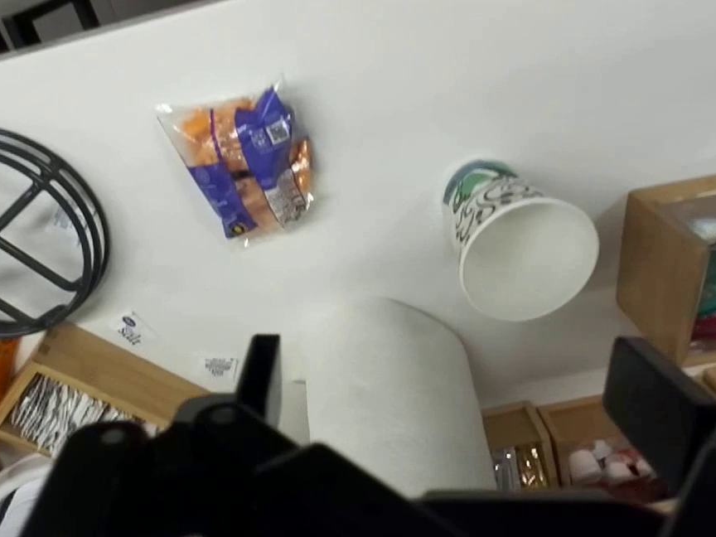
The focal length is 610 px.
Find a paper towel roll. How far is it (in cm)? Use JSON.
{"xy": [384, 389], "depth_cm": 43.8}
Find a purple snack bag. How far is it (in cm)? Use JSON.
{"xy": [257, 157], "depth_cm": 41.2}
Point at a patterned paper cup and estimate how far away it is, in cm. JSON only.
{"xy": [527, 253], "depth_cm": 40.7}
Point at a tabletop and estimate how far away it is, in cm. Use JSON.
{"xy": [389, 107], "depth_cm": 43.2}
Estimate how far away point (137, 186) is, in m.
0.450
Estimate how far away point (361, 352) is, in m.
0.469
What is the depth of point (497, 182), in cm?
40.2
